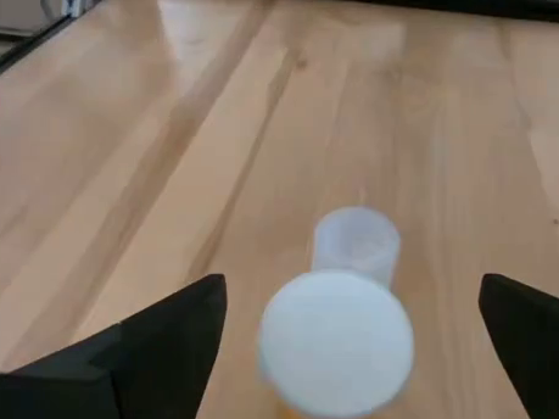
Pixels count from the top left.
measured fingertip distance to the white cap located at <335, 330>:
0.6 inches
